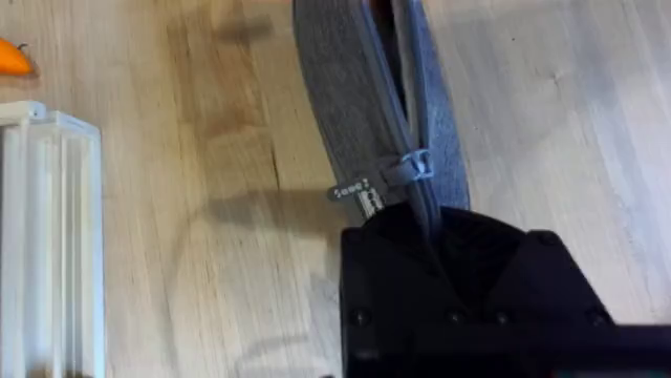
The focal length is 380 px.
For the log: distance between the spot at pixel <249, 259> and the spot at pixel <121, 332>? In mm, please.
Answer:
About 102 mm.
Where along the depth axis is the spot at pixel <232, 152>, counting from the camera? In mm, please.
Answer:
Somewhere near 277 mm.
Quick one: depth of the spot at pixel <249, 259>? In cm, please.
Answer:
Somewhere near 26.8 cm.
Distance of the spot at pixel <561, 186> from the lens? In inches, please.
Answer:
Its depth is about 10.5 in.
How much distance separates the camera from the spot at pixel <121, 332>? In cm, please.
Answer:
26.6 cm.
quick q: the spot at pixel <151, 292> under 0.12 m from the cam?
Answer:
No
